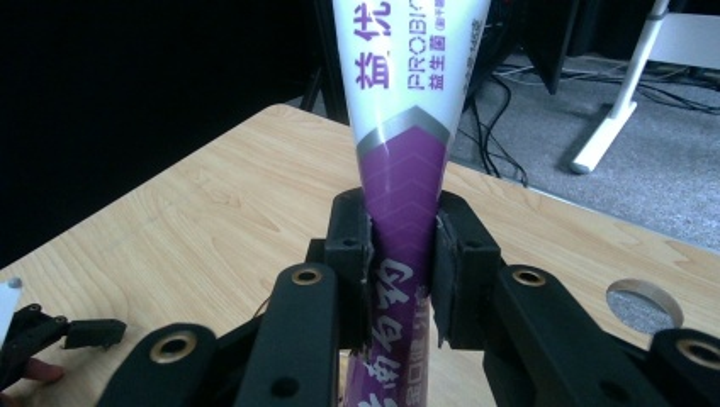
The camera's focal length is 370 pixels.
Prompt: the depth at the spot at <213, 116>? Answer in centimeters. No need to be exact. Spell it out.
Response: One hundred eight centimetres.

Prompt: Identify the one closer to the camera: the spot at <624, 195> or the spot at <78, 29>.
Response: The spot at <78, 29>.

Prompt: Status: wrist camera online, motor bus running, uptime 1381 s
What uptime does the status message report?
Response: The reported uptime is 1381 s.

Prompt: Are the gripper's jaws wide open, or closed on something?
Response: Closed on something

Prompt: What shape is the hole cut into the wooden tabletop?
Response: Round

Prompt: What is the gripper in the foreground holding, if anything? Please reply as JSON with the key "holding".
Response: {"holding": "purple and white tube"}

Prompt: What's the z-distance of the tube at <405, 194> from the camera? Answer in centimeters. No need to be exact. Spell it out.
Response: Eight centimetres.

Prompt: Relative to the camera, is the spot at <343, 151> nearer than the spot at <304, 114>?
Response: Yep.

